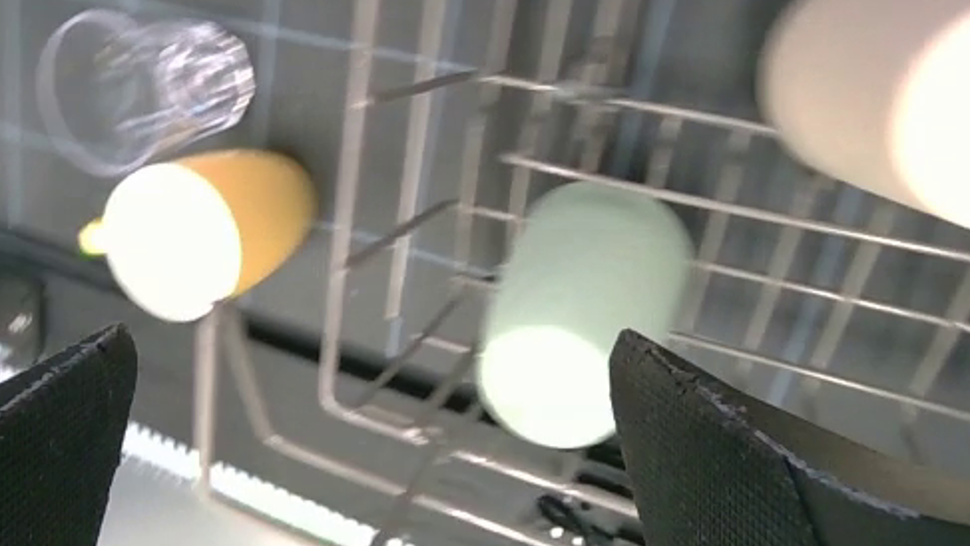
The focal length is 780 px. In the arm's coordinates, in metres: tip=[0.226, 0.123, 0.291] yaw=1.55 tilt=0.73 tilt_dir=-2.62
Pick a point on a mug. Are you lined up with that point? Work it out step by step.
Mug: pixel (602, 256)
Spot straight below the gripper: (611, 150)
Gap right in the image ≈ 0.017 m
Gap up in the image ≈ -0.025 m
Image right, in the arm's axes = (cos(yaw), sin(yaw)) = (cos(1.55), sin(1.55)) = (0.021, 1.000)
Image up, in the arm's axes = (-sin(yaw), cos(yaw)) = (-1.000, 0.021)
Move = gap right × image right + gap up × image up = 0.017 × (0.021, 1.000) + (-0.025) × (-1.000, 0.021) = (0.025, 0.016) m
Target = tip + move = (0.226, 0.123) + (0.025, 0.016) = (0.251, 0.139) m
Distance to move = √(0.025² + 0.016²) = 0.030 m
Lined up (within 0.02 m)? 0.030 ≥ 0.02, so no
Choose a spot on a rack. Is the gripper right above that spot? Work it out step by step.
Rack: pixel (574, 124)
Spot straight below the gripper: (611, 150)
Gap right in the image ≈ -0.020 m
Gap up in the image ≈ 0.012 m
Image right, in the arm's axes = (cos(yaw), sin(yaw)) = (cos(1.55), sin(1.55)) = (0.021, 1.000)
Image up, in the arm's axes = (-sin(yaw), cos(yaw)) = (-1.000, 0.021)
Move = gap right × image right + gap up × image up = -0.020 × (0.021, 1.000) + 0.012 × (-1.000, 0.021) = (-0.012, -0.020) m
Target = tip + move = (0.226, 0.123) + (-0.012, -0.020) = (0.214, 0.103) m
Distance to move = √((-0.012)² + (-0.020)²) = 0.023 m
Lined up (within 0.02 m)? 0.023 ≥ 0.02, so no
